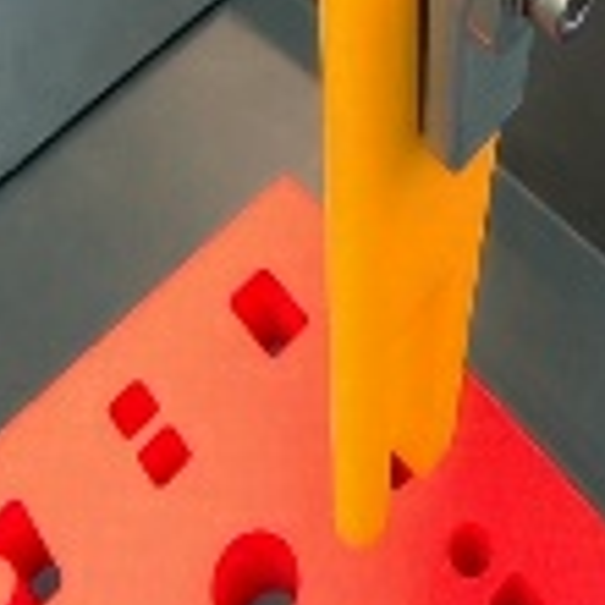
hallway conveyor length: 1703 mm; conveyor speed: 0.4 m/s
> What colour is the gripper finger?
The gripper finger is yellow-orange.
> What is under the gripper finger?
A red board with holes in it is under the finger.
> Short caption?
Gripper above a perforated board
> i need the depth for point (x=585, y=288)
45.5 centimeters
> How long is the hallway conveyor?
The hallway conveyor is 1703 mm long.
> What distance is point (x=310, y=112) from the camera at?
53.1 centimeters
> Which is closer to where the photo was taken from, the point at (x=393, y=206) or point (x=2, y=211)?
The point at (x=393, y=206)
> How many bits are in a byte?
Eight bits
